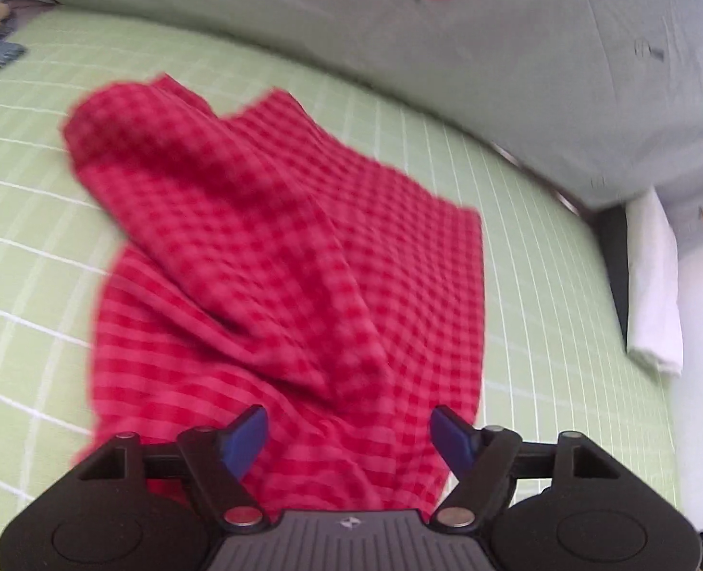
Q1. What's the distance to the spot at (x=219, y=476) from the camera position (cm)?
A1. 6.8 cm

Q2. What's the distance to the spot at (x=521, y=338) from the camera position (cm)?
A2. 33.5 cm

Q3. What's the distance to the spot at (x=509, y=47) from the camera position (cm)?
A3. 34.5 cm

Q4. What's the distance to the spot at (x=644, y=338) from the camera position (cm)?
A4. 45.1 cm

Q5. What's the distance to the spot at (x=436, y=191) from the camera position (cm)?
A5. 39.2 cm

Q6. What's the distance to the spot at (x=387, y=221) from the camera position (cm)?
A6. 31.2 cm

